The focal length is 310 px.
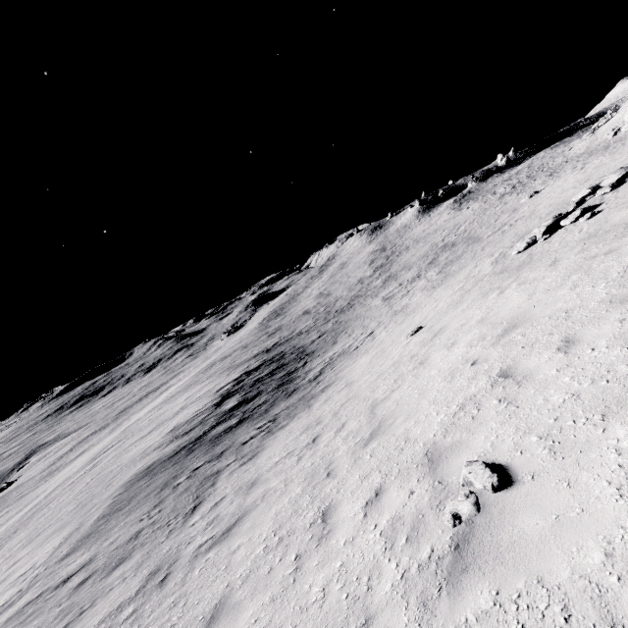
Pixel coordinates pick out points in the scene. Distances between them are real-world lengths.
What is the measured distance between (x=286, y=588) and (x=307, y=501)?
1.98 meters

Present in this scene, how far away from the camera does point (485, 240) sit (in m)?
28.4

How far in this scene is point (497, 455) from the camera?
4145 mm

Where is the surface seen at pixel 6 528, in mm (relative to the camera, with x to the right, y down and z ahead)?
(-25457, 17742, 25984)

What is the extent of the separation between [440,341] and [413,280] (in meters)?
25.9

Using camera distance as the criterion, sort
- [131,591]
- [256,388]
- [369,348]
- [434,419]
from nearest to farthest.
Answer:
1. [434,419]
2. [131,591]
3. [369,348]
4. [256,388]

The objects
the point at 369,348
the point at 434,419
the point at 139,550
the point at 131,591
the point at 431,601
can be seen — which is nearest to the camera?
the point at 431,601

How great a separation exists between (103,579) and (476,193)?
78.4 metres

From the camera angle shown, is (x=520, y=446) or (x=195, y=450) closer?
(x=520, y=446)

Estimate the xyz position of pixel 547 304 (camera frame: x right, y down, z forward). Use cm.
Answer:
(546, -22, 736)

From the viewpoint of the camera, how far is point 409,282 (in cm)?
3556

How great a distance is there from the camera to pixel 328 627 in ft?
11.6

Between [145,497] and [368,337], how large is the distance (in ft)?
51.1

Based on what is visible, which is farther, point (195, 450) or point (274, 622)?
point (195, 450)

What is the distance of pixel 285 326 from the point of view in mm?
55375

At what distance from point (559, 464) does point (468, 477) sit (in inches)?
41.0

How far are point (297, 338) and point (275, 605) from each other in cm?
3372

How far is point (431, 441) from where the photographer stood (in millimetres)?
5543

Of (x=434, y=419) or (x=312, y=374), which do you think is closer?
(x=434, y=419)

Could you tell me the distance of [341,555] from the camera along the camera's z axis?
4449 mm

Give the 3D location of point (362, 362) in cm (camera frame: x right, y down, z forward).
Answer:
(254, 254, 1639)

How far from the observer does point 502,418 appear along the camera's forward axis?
4.75 metres

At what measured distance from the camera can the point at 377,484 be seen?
5.48 metres
